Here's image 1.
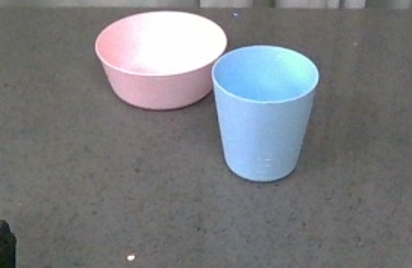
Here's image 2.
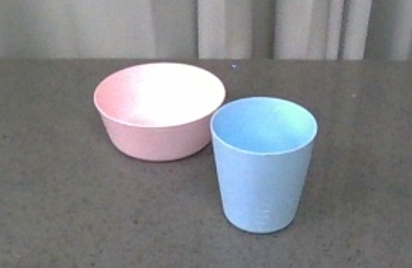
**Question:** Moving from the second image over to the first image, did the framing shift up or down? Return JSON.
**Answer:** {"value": "down"}

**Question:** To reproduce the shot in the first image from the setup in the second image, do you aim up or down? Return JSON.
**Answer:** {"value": "down"}

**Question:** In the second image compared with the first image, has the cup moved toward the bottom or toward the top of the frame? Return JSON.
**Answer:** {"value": "toward the bottom"}

